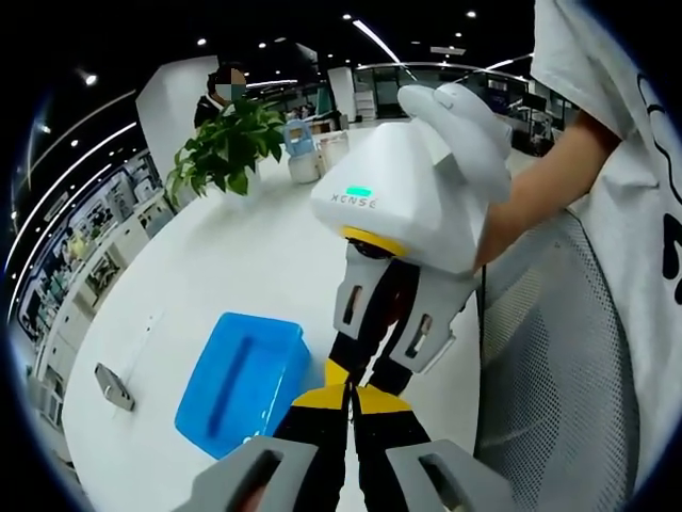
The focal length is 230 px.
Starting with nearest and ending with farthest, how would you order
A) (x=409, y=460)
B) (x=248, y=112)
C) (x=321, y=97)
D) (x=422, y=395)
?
(x=409, y=460) < (x=422, y=395) < (x=248, y=112) < (x=321, y=97)

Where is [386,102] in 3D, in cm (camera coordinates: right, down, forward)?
(78.8, -404.9, 412.6)

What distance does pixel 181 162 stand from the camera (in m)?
0.426

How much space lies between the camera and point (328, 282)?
33.8 cm

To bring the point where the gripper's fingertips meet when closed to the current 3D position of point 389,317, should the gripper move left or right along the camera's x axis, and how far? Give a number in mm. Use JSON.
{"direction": "right", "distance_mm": 21}

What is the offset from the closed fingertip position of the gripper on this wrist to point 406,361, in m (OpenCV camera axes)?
(0.028, -0.008, 0.008)

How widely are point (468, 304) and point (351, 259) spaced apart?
0.664 ft

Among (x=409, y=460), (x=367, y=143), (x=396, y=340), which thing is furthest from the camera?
(x=396, y=340)

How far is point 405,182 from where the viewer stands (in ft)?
0.216

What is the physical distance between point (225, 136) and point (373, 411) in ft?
1.963

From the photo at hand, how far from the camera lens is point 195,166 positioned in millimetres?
443

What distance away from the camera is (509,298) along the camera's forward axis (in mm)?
232

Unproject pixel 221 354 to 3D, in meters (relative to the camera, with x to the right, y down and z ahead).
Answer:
(-0.167, 0.101, 0.238)

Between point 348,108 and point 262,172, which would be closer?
point 262,172

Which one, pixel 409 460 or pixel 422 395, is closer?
pixel 409 460

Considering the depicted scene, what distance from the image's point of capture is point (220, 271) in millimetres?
411

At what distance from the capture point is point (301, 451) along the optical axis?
1.88 inches

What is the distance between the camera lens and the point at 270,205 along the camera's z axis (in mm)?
583

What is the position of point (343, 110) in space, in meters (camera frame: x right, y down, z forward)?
(-0.212, -3.812, 4.201)

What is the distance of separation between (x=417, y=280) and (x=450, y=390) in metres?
0.153

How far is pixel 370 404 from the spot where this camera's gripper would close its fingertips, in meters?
0.029

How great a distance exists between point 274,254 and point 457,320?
1.102 feet

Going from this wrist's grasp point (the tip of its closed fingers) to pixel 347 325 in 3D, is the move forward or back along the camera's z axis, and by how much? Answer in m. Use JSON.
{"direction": "forward", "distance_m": 0.030}

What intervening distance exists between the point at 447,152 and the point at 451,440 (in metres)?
0.235

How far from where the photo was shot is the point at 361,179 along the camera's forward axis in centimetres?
7.2

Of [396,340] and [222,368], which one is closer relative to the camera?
[396,340]

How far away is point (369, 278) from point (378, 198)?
7.4 centimetres
